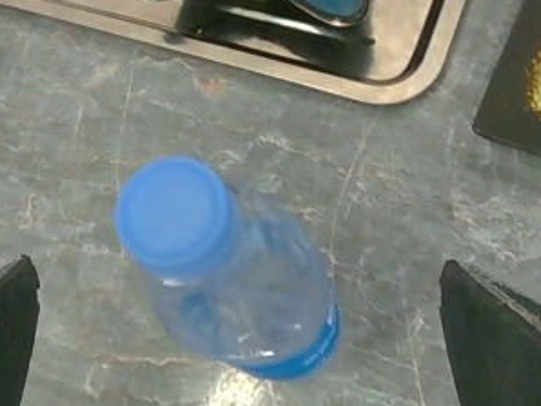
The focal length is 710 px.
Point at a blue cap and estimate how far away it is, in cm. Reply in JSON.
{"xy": [175, 216], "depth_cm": 19.1}
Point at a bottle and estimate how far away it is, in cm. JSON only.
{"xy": [240, 289], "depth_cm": 22.0}
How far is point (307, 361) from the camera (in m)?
0.309
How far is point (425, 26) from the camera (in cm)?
43.6
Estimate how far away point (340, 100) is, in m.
0.434
